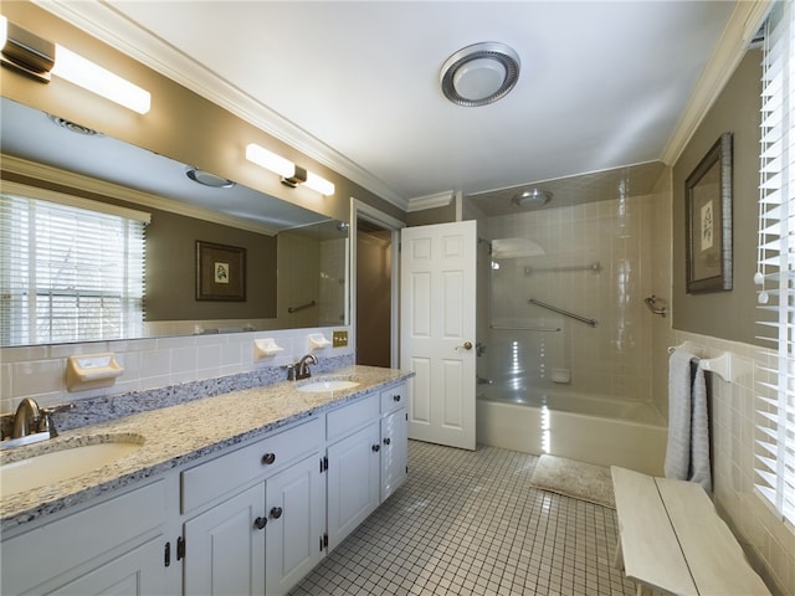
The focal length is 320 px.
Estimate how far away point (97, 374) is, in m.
1.158
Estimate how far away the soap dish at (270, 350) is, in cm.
179.5
